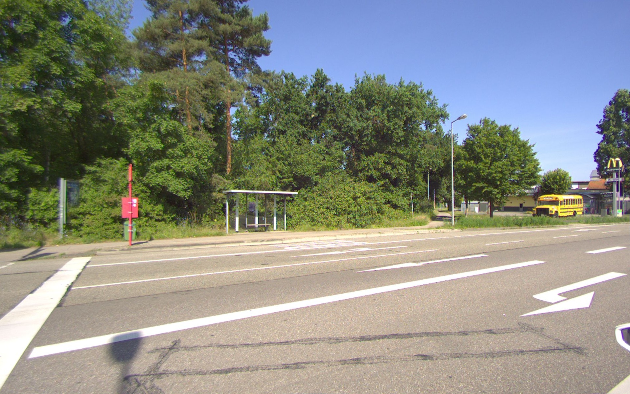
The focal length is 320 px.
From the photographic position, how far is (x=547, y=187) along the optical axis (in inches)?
1738

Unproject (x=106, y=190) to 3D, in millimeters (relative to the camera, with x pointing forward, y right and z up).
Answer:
(17072, -11148, 434)

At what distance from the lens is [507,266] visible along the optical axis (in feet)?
23.8

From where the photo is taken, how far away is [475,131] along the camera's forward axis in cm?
3175

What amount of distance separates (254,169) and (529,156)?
26404mm

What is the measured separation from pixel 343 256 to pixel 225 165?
18440 millimetres

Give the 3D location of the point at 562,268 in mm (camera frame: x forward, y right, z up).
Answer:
(7086, 5380, -1450)

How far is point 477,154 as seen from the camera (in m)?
31.6

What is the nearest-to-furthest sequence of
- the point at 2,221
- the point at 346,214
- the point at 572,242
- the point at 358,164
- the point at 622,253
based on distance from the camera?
the point at 622,253, the point at 572,242, the point at 2,221, the point at 346,214, the point at 358,164

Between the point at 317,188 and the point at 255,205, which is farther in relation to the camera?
the point at 317,188

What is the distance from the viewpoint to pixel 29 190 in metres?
15.5

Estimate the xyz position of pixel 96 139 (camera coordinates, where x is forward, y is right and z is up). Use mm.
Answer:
(21565, -14755, 3877)

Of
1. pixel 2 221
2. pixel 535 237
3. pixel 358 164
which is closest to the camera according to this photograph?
pixel 535 237

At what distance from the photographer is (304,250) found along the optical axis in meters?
10.5

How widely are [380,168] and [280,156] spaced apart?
10.4 metres

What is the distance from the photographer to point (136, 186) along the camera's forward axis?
677 inches

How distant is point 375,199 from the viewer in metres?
24.6

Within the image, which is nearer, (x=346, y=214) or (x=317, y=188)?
(x=346, y=214)

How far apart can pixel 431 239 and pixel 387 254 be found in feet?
17.2

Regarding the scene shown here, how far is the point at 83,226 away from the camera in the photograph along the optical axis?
15.1 m

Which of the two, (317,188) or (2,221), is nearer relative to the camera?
(2,221)

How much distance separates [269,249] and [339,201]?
1259 centimetres

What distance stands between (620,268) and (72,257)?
46.6ft
